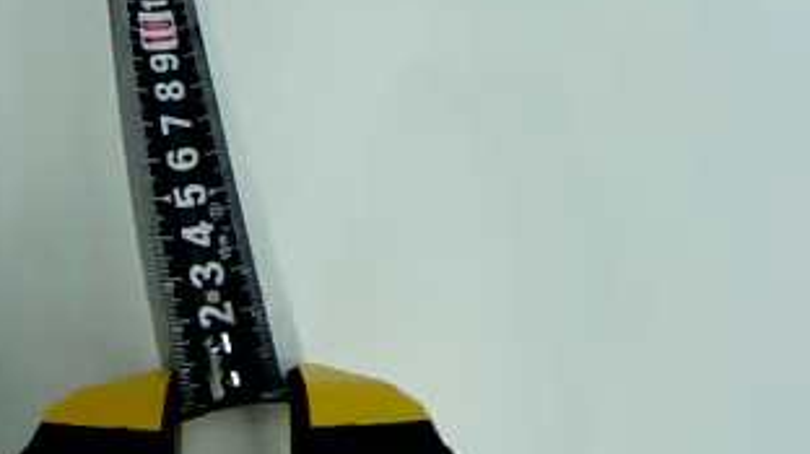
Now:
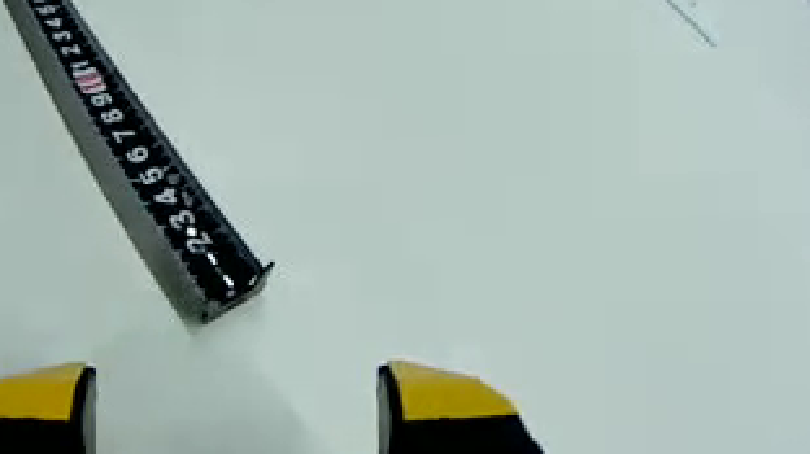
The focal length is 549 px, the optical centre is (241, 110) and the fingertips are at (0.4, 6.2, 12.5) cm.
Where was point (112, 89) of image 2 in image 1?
[183, 46]
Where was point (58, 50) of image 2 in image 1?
out of view
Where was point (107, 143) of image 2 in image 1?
[141, 99]
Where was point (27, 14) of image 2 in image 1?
out of view
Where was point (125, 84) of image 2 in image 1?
[198, 42]
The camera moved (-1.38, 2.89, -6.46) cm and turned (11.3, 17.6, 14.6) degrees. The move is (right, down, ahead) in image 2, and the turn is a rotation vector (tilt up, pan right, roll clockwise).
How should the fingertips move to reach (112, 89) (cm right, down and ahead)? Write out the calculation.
Match in image 1: (183, 46)
Lens distortion: small
Without the rotation = (183, 46) rotated by (-11.3, -17.6, -14.6) degrees = (1, 195)
Disparity in x = 1 - 112 = -111 px
Pixels from centre = 1 - 241 = -240 px
Depth = (focal length * move right - pixels from centre * move ahead) / disparity = (549 * (-1.38) - (-240) * (-6.46)) / (-111) = (-757.62 - 1550.4) / (-111) = -2308.02 / (-111) = 20.8 cm
Right of the camera = (x - centre x) * depth / focal length = (112 - 241) * 20.8 / 549 = -4.9 cm
Down from the camera = (y - centre y) * depth / focal length = (89 - 110) * 20.8 / 549 = -0.8 cm
From the fingertips = (right, down, depth) - fingertips = (-4.9, -0.8, 20.8) - (0.4, 6.2, 12.5) = (-5.3, -7.0, 8.3) cm
Between the fingers? no
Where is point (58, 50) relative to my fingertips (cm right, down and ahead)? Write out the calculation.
Match in image 1: out of view, so can't triangulate
Depth: about 21.7 cm
Right of the camera: about -7.6 cm
Down from the camera: about -2.5 cm
From the fingertips = (right, down, depth) - fingertips = (-7.6, -2.5, 21.7) - (0.4, 6.2, 12.5) = (-8.0, -8.7, 9.2) cm
Between the fingers? no
